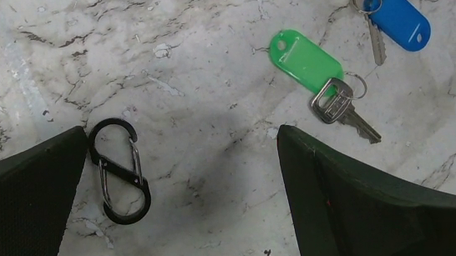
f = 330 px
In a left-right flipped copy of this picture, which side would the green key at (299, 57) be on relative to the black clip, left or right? left
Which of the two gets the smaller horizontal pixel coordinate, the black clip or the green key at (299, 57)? the black clip
